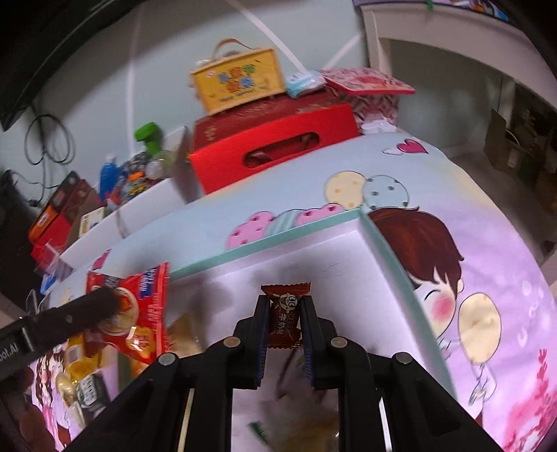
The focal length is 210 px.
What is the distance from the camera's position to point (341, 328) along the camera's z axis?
16.5 centimetres

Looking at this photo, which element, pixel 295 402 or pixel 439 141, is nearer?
pixel 295 402

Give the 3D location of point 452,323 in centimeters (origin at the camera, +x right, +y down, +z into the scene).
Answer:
(14.7, 6.7, 13.2)

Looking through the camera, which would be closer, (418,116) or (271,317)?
(271,317)

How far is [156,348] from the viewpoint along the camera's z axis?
0.125 m

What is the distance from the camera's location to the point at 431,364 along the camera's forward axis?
115 millimetres

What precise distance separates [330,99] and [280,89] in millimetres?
134

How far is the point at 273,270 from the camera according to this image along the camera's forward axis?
0.701 feet

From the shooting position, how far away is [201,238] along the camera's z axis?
0.892 feet

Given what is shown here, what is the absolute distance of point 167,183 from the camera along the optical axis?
32.1cm

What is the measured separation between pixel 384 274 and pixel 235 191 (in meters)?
0.238

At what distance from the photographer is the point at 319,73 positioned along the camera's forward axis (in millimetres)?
379

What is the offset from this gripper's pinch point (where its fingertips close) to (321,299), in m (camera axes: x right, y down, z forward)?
(0.033, 0.011, 0.055)

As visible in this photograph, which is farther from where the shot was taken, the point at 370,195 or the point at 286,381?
the point at 370,195

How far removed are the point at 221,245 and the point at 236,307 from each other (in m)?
0.087

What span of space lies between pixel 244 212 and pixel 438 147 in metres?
1.103

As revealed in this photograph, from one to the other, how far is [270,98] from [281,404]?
1.896ft

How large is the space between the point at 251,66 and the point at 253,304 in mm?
495

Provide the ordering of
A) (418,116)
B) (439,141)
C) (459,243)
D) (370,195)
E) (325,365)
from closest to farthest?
(325,365) < (459,243) < (370,195) < (418,116) < (439,141)

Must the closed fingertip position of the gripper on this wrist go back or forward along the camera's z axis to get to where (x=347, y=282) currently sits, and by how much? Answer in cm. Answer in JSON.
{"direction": "forward", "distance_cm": 5.8}

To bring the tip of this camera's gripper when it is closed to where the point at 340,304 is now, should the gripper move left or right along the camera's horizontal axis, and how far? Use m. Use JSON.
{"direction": "right", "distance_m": 0.050}

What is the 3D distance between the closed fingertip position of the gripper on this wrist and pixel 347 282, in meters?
0.083

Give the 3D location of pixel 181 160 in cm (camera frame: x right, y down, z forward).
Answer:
(-21.8, -18.4, 40.0)

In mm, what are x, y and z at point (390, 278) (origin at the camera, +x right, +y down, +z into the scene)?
(95, 29, 170)

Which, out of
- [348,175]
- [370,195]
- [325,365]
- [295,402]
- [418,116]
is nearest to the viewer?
[325,365]

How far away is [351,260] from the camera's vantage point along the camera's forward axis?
0.200m

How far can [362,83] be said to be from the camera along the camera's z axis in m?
0.348
